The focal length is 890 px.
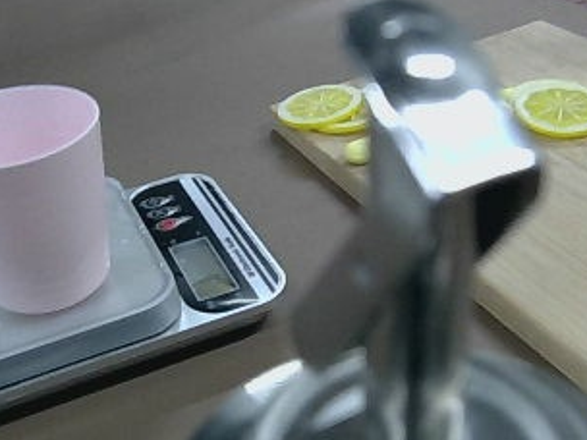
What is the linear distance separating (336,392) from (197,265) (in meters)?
0.292

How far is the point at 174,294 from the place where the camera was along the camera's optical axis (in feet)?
1.370

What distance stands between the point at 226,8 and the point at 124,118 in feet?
0.771

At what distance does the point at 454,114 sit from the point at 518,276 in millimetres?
319

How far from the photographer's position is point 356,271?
139 mm

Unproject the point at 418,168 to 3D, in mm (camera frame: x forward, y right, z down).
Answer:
(117, 16, -7)

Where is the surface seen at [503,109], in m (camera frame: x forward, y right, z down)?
(0.121, 0.028, -0.015)

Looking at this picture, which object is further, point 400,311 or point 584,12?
point 584,12

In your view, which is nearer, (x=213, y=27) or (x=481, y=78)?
(x=481, y=78)

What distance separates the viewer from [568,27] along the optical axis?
2.358ft

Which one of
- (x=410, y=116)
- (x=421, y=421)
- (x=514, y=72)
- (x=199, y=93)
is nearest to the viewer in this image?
(x=410, y=116)

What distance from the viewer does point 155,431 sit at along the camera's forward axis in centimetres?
38.8

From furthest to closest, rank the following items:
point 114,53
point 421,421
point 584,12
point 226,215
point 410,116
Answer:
point 114,53 > point 584,12 > point 226,215 > point 421,421 > point 410,116

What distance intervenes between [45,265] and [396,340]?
0.277 metres

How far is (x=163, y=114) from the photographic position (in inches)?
26.40

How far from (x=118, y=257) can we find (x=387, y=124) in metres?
0.334

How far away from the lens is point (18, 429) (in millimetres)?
398

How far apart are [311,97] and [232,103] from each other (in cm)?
9.1

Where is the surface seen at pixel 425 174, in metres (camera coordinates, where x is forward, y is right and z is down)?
(0.116, 0.017, -0.006)

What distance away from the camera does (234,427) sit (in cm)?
18.4

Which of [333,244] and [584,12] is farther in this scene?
[584,12]

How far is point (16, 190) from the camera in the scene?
356 mm

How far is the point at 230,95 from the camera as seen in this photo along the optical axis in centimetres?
68.7
